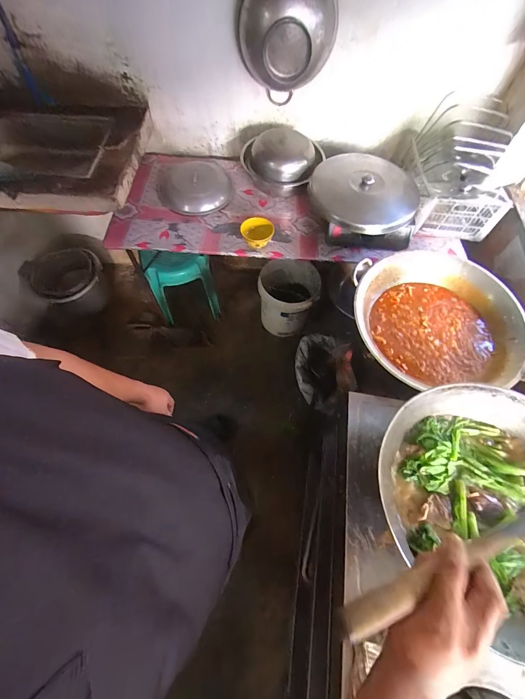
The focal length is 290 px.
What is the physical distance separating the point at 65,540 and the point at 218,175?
1.309 meters

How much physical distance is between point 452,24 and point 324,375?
1.343 metres

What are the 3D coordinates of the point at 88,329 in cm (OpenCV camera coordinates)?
(-96.2, -11.1, 161.5)

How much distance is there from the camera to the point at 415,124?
1144 millimetres

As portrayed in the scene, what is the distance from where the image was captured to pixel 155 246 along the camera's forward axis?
1.029 meters

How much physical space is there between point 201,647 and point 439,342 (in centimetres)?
145.5

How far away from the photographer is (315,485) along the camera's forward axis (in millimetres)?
1272

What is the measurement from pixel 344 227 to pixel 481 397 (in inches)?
26.26

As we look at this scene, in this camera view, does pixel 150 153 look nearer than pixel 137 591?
No

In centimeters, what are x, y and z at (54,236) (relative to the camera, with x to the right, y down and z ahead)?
(-109.9, -59.9, 154.4)

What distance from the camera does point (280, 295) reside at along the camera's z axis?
1.431m

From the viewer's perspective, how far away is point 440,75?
1094mm

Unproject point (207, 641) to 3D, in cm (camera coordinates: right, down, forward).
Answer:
(-21.9, 117.3, 116.6)

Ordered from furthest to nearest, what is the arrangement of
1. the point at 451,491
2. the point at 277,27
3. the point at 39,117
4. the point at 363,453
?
the point at 39,117 > the point at 277,27 > the point at 363,453 > the point at 451,491

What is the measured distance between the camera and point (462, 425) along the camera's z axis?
65.8 cm

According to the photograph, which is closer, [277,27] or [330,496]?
[277,27]

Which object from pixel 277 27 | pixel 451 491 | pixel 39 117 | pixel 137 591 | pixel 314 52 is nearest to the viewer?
pixel 137 591

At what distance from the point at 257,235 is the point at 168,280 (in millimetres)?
518

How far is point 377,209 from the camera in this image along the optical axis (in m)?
1.020

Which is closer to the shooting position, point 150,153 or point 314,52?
point 314,52

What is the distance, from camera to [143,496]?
0.278 metres

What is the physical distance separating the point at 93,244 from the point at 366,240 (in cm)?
152.1

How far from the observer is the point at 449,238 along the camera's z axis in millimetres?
1090
